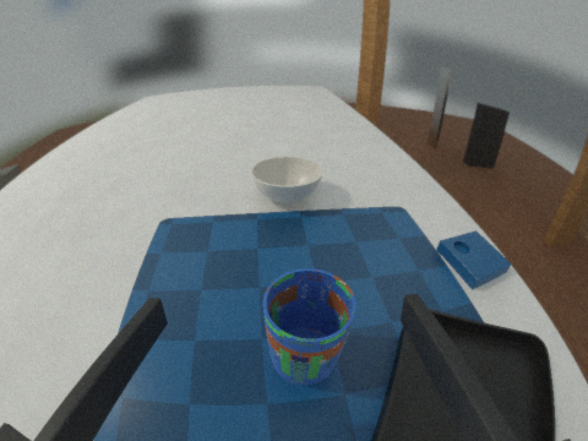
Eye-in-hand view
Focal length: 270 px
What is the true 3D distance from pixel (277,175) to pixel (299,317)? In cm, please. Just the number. 25.1
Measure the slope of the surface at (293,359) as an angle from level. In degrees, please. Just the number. 89
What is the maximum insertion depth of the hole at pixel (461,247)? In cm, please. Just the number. 0.6
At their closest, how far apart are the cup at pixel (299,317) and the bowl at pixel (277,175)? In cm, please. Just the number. 16.5
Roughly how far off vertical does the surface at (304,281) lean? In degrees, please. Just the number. 0
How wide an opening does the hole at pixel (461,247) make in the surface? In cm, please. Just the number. 2.2
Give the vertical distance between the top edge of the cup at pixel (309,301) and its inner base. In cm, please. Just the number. 6.4
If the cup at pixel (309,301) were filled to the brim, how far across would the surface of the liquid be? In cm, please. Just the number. 4.9
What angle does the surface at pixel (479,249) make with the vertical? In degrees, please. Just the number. 90
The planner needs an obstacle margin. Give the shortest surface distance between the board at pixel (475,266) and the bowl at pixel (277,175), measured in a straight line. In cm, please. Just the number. 16.6
